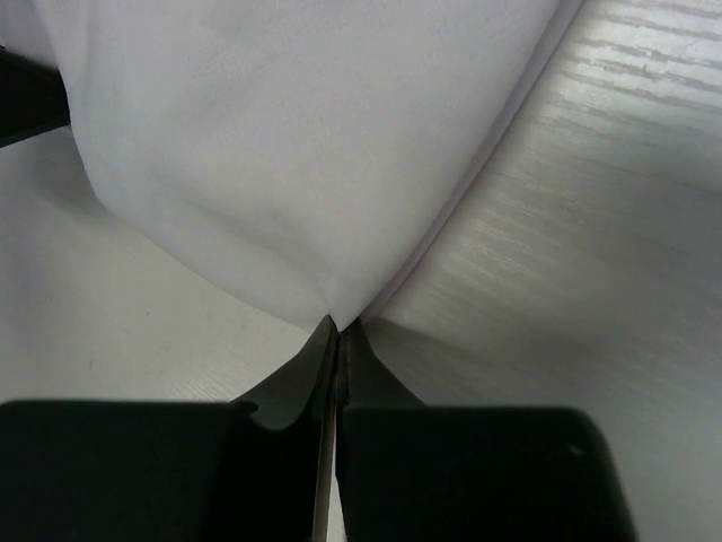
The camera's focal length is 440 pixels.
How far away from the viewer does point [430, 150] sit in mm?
117
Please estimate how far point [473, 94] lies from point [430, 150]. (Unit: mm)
17
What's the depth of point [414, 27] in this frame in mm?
111
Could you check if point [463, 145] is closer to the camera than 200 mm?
yes
